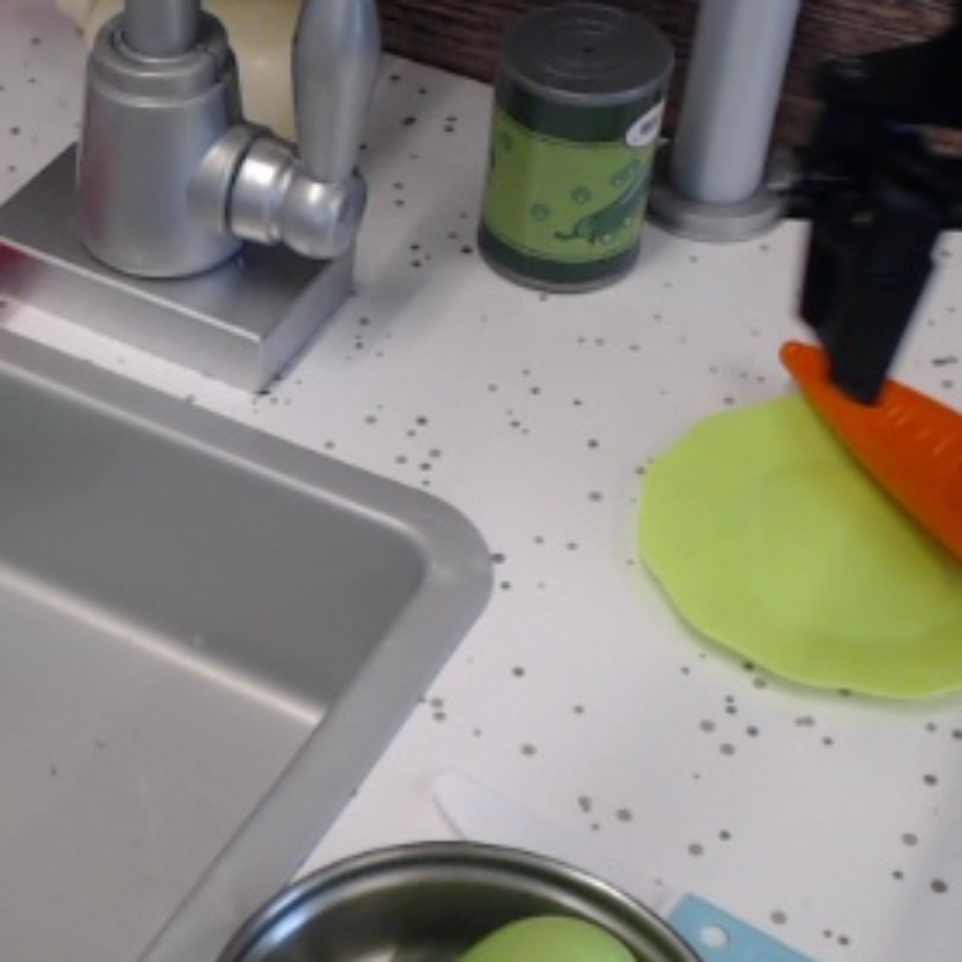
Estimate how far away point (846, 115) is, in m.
0.373
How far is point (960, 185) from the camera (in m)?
0.384
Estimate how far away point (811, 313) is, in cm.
42.0
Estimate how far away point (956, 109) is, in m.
0.368
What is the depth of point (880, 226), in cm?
37.7
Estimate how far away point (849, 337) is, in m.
0.396
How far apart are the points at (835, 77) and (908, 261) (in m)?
0.037
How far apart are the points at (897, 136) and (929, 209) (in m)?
0.015
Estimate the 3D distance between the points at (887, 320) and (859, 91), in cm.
4.7
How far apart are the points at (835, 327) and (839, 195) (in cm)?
2.6
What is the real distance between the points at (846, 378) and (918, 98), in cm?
5.8
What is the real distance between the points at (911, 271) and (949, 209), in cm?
1.3
